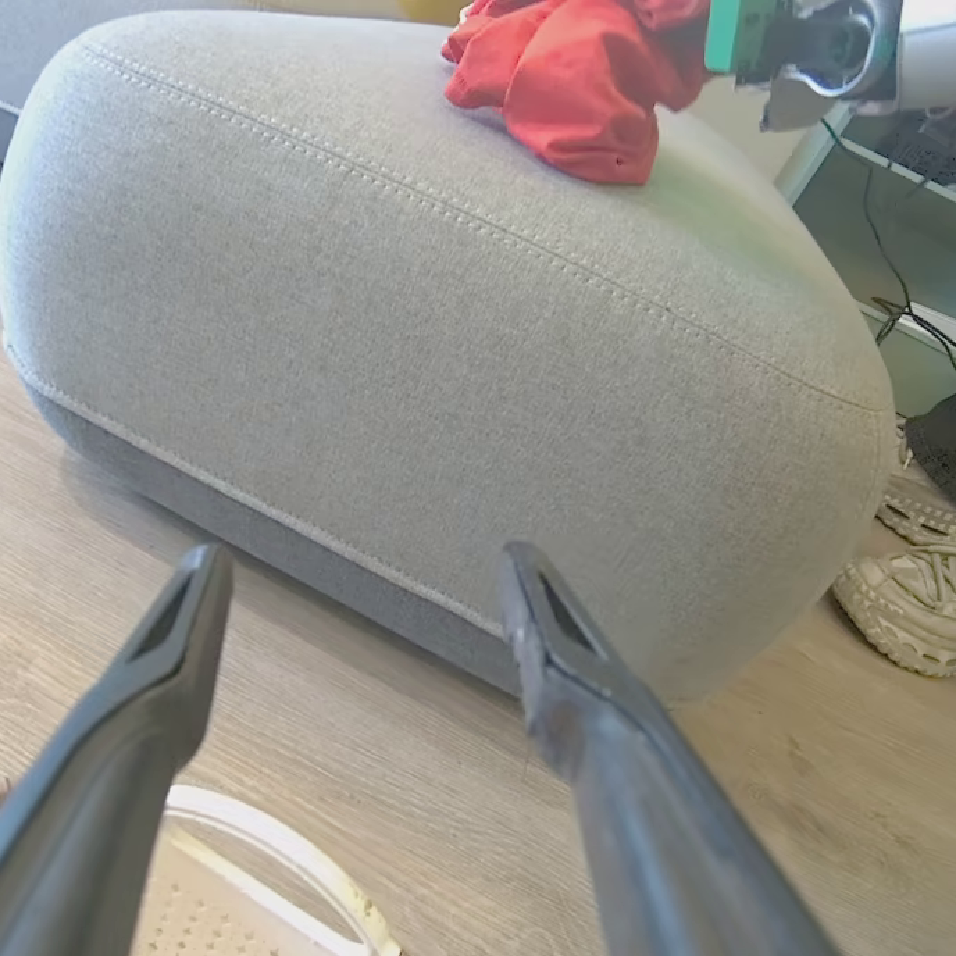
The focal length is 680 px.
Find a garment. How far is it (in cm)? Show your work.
Pixel: (574, 64)
Edges: (446, 92), (698, 92)
Apparent size = 698 - 446 = 252 px
Real size: about 14.0 cm
Depth = focal length * real size / apparent size = 680 * 14.0 / 252 = 37.8 cm
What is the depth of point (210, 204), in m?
0.379
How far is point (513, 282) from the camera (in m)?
0.353
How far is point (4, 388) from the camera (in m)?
0.645
